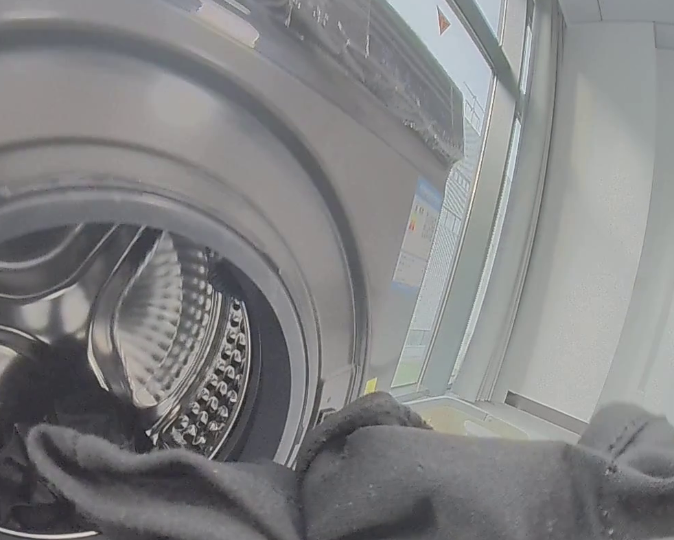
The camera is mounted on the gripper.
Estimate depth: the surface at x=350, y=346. ~32.2 centimeters
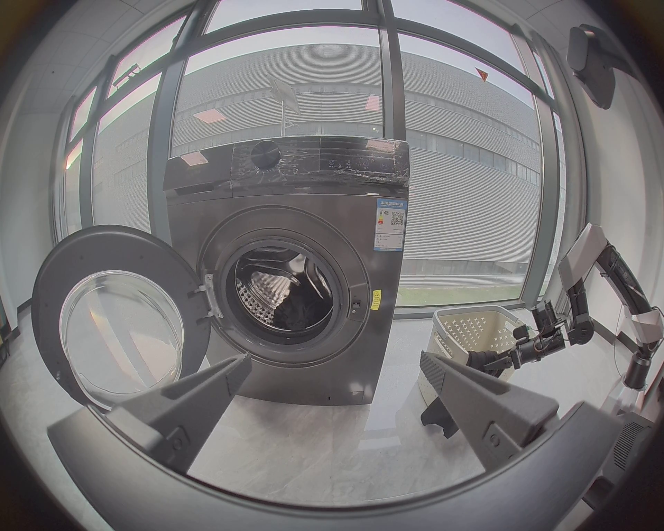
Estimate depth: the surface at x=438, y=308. ~114.6 centimeters
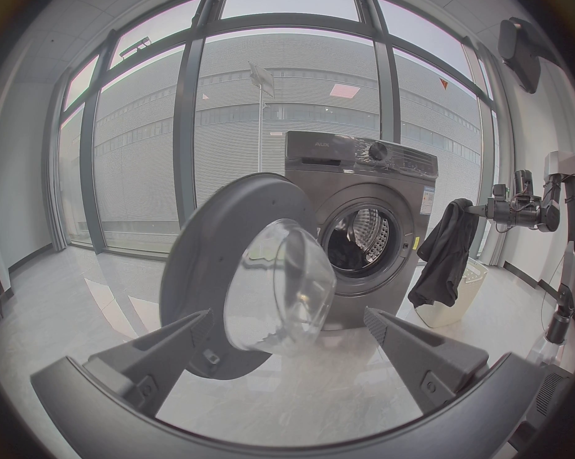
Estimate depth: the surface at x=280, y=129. ~102.5 centimeters
